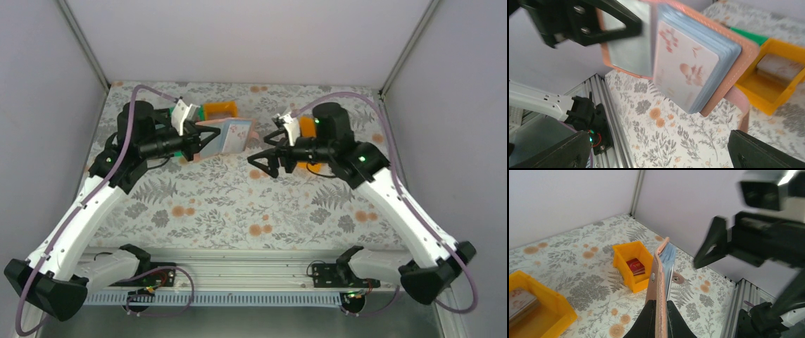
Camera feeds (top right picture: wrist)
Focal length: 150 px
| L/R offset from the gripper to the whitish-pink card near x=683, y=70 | right by 1.9 centimeters |
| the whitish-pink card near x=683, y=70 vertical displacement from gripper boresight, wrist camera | up by 2.9 centimeters |
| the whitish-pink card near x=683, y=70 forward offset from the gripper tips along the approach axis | 4.8 centimeters |
